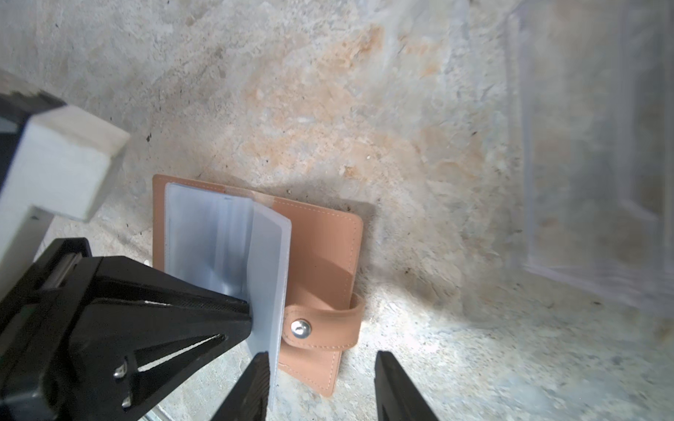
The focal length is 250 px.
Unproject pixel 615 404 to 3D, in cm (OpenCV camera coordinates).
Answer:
(12.1, 7.9, 11.2)

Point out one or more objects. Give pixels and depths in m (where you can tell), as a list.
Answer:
- tan card holder (325, 247): 0.140 m
- clear plastic box (592, 178)

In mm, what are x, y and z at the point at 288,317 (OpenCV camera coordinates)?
(-25, 51, 122)

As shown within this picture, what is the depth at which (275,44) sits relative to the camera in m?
0.156

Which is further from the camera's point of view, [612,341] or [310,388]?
[310,388]

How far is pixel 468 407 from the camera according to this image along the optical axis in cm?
13.3

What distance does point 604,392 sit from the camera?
11.3 centimetres

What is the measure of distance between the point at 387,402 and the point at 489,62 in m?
0.136

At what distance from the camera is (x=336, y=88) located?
14.4 cm

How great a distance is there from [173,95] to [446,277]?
224 mm

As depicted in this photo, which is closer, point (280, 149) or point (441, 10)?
point (441, 10)

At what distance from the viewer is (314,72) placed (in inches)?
5.84

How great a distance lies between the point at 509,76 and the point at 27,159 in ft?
0.610

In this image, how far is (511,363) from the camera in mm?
124

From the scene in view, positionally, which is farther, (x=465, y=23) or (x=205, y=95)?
(x=205, y=95)

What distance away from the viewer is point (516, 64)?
0.115m

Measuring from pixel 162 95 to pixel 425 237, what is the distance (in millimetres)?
218

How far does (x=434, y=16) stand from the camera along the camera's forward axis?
0.125 metres
